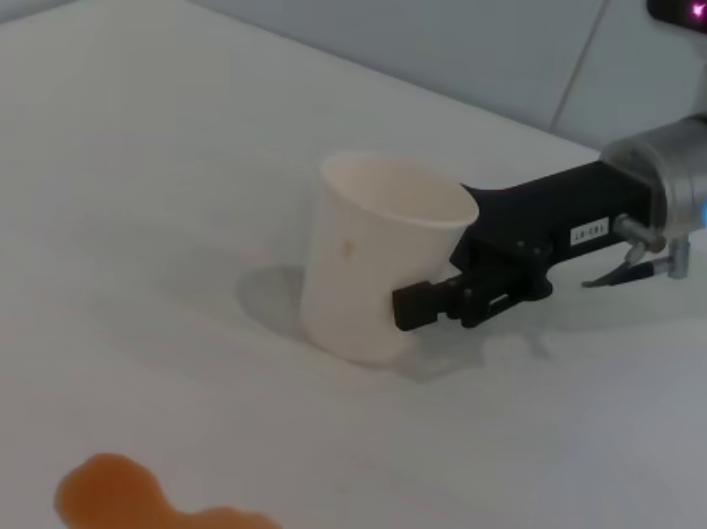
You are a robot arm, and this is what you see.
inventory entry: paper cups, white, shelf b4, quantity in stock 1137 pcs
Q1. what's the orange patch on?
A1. the white surface

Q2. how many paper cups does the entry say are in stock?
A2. 1137 pcs

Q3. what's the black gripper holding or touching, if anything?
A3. it's gripping a white cup by its side.

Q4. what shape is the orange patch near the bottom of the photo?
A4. it's an irregular blob with rounded, bulging edges.

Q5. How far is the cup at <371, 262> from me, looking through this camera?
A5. approximately 44.1 centimetres

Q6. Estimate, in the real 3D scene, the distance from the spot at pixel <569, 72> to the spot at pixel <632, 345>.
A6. approximately 33.0 centimetres

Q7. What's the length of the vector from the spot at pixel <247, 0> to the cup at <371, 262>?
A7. approximately 50.6 centimetres

